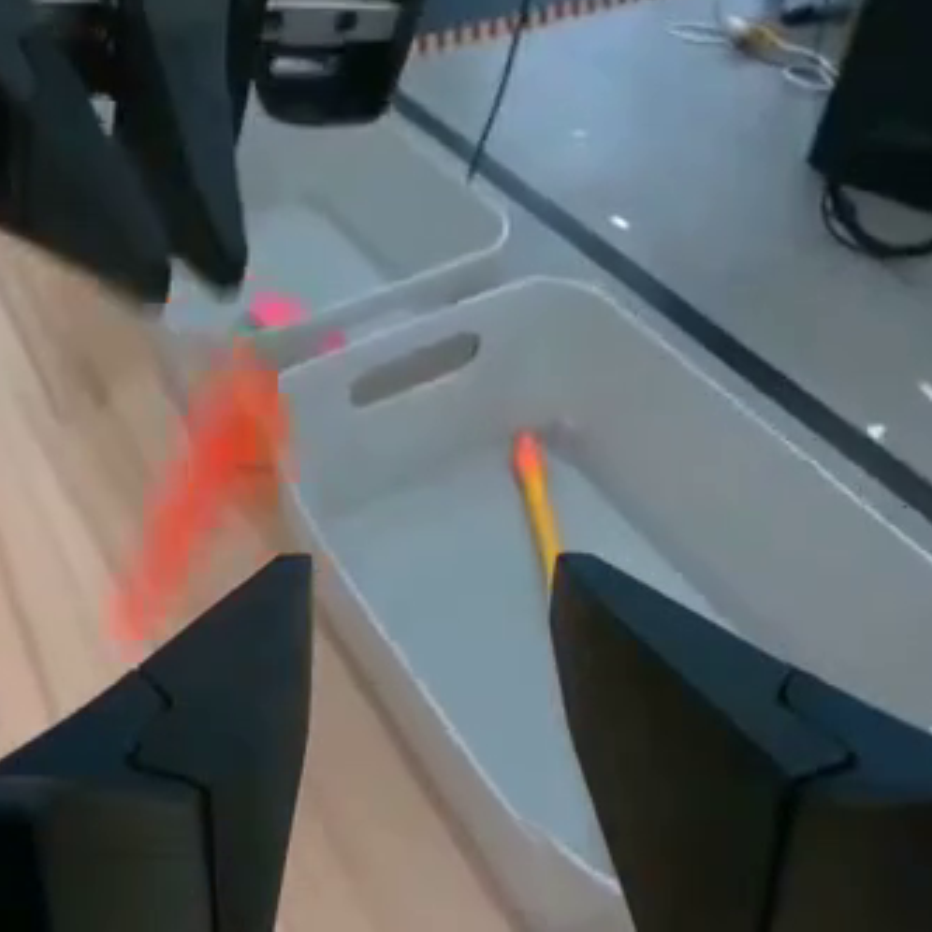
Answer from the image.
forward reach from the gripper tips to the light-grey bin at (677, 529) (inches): 8
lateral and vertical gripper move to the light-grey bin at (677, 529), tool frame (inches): 4 right, then 4 down
